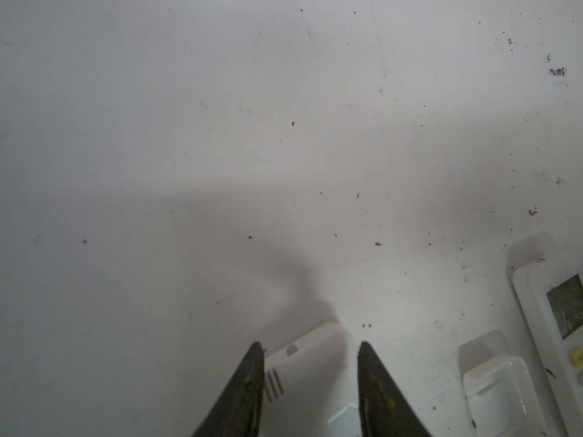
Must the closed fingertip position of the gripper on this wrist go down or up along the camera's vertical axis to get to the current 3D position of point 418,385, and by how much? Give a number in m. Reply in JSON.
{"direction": "down", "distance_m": 0.032}

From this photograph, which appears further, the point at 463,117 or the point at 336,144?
the point at 463,117

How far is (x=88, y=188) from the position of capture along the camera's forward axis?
4.26 inches

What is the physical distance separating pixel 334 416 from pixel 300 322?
3.7 cm

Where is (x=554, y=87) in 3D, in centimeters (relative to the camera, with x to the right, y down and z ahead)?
(24.3, -11.3, 20.5)

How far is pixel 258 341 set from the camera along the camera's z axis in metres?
0.113

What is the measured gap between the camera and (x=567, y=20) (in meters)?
0.236

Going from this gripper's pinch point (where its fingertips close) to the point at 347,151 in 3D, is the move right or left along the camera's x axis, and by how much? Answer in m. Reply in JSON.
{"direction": "right", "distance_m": 0.026}

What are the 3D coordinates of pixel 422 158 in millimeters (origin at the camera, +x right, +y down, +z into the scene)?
(85, -36, 151)

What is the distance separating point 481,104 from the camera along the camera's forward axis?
176 millimetres

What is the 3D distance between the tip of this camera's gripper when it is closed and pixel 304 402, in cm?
2.3

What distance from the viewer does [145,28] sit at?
0.127m

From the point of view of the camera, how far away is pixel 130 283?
10.5 centimetres

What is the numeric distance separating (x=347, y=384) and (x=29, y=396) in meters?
0.117

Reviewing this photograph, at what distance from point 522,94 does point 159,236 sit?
0.286 m

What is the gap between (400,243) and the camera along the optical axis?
13.5 cm

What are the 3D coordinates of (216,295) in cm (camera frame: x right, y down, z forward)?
(-3.2, 3.2, 11.2)

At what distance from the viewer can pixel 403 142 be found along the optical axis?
0.493 feet

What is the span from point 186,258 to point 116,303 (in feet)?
0.095

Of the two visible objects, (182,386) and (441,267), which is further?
(441,267)

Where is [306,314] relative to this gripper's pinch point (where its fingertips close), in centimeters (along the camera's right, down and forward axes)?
(0.1, -0.6, 2.4)

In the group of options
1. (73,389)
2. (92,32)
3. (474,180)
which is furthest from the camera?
(474,180)

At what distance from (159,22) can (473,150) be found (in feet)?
0.676

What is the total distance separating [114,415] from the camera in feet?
0.319

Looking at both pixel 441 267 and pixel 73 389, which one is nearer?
pixel 73 389

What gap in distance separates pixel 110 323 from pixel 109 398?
2.5 centimetres

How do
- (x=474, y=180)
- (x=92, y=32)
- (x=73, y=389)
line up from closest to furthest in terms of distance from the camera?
(x=73, y=389) → (x=92, y=32) → (x=474, y=180)
